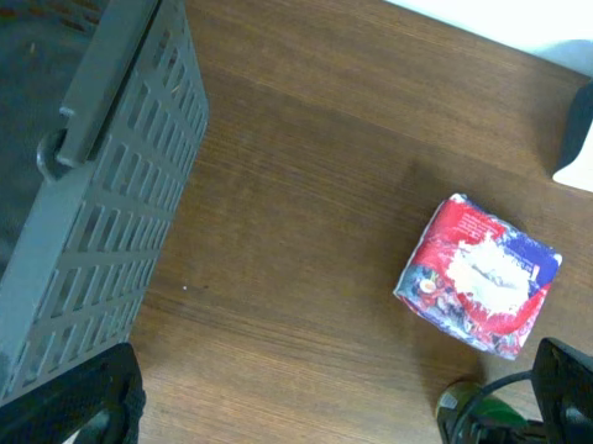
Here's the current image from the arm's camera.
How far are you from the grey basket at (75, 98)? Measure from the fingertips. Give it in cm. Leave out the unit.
15.8
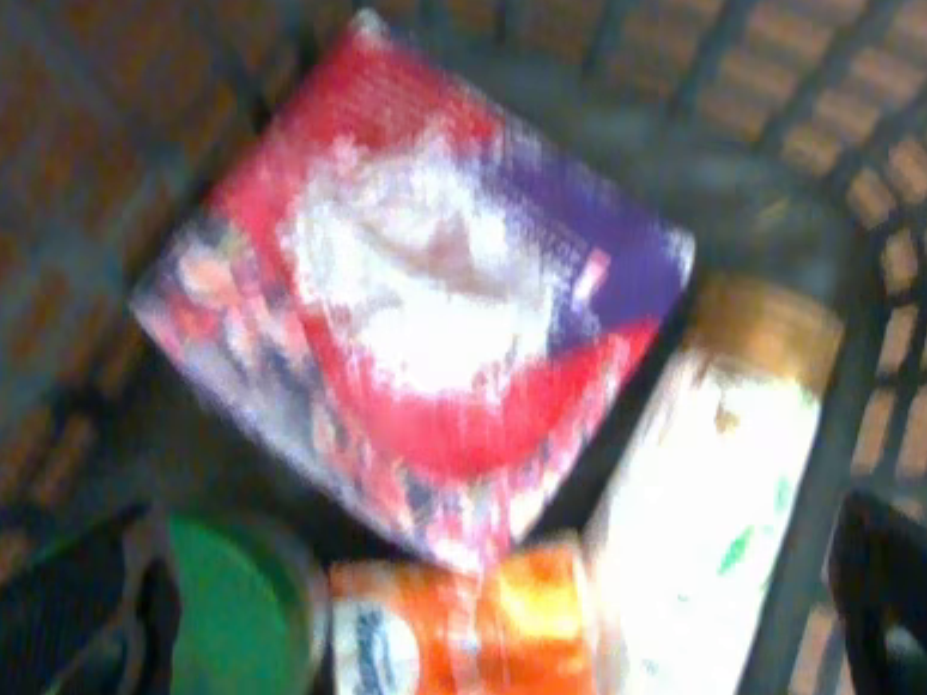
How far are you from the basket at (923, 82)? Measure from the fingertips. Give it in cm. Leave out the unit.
21.1
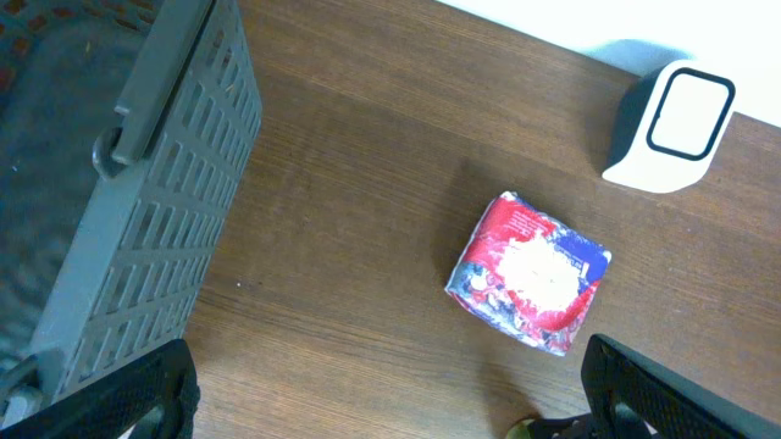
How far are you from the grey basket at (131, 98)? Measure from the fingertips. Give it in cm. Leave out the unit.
15.8
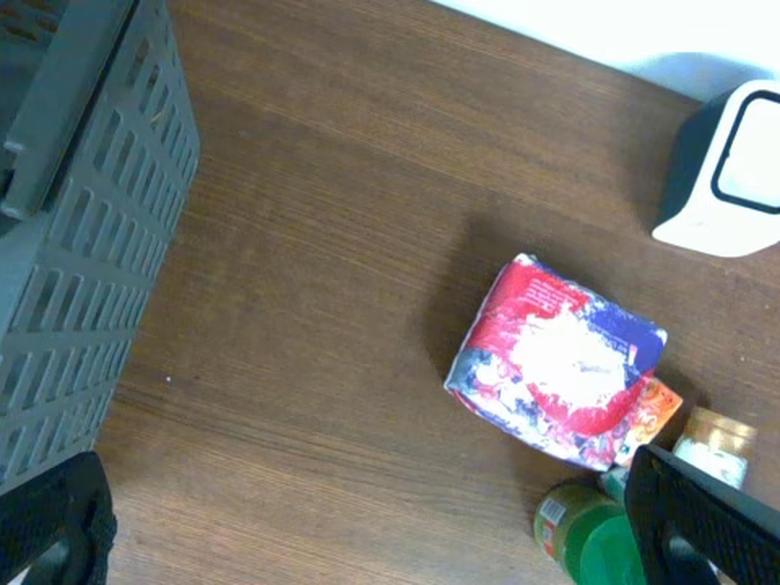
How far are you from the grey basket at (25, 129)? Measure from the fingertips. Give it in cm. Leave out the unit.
17.0
